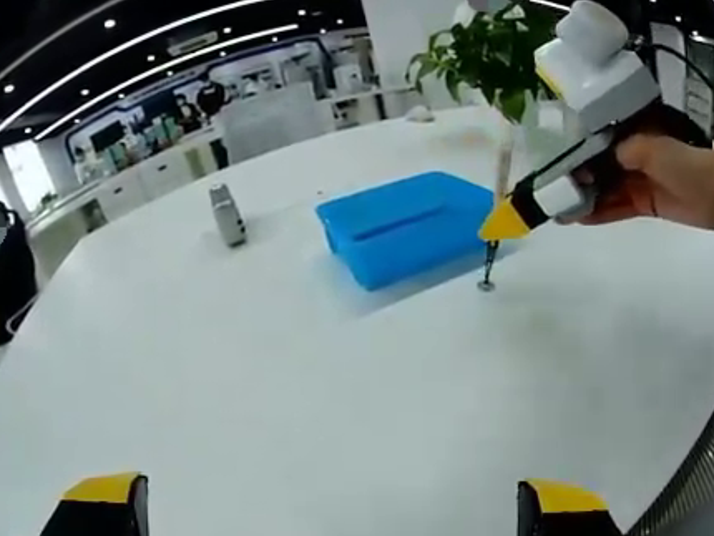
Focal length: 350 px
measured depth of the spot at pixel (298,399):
23.6 cm
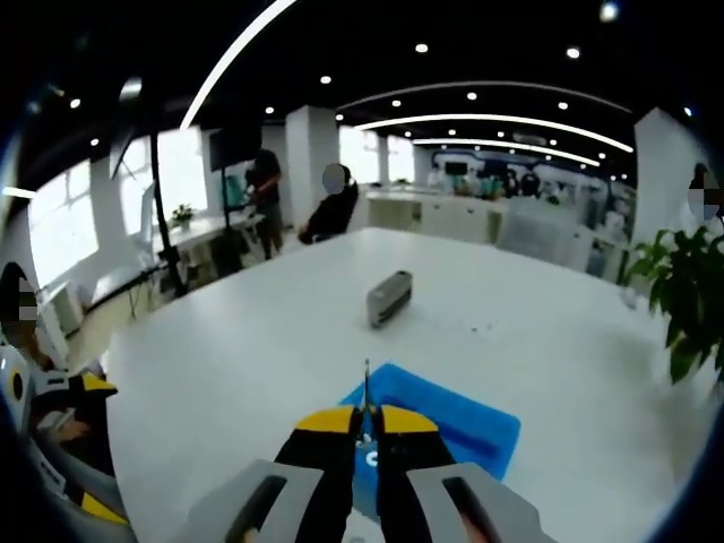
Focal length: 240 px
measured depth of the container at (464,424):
21.3 cm
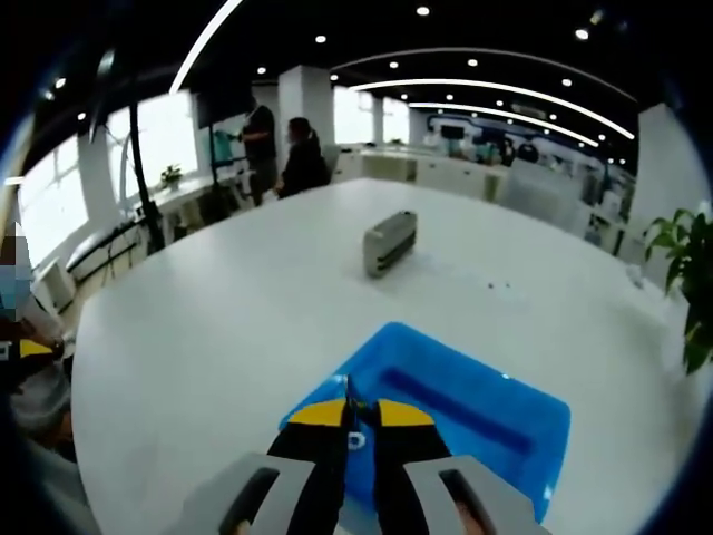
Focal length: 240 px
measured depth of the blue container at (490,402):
14.8 cm
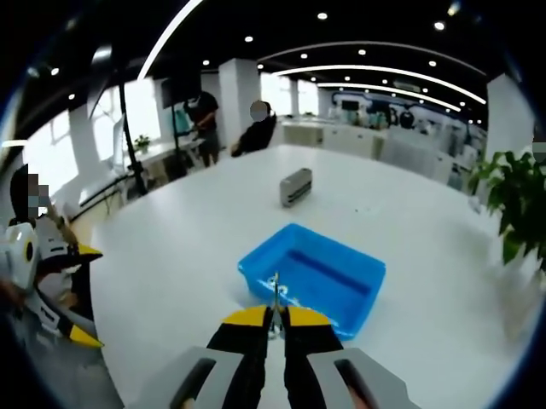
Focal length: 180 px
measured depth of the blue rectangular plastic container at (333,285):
24.8 cm
